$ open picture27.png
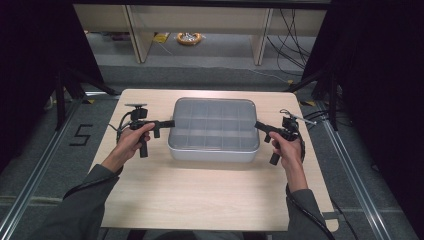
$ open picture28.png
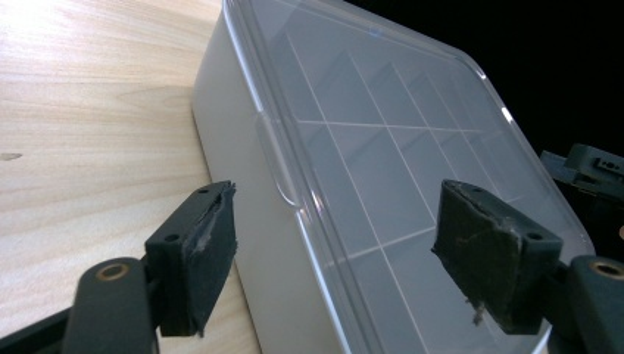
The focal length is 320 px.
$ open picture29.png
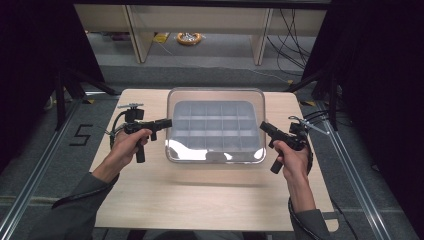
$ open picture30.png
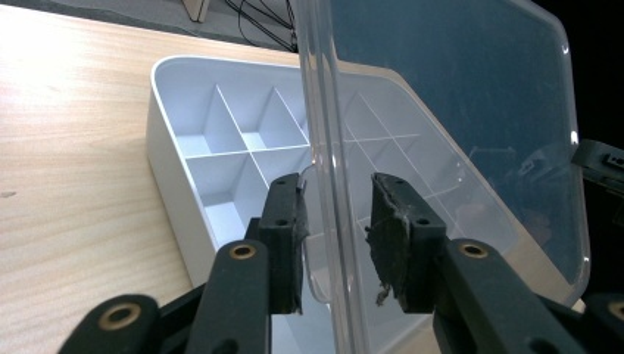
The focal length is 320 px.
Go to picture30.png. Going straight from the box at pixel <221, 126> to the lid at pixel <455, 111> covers 180 millimeters.
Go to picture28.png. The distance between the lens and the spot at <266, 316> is 155 millimeters.
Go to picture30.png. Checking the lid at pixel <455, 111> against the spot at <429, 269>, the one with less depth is the spot at <429, 269>.
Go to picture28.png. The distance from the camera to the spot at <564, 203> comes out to 294 millimeters.
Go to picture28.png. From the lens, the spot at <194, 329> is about 70 millimeters away.
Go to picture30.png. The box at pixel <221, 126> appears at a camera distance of 268 millimeters.
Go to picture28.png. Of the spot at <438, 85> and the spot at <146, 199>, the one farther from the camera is the spot at <438, 85>.
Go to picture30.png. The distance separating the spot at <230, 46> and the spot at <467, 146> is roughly 342 millimeters.
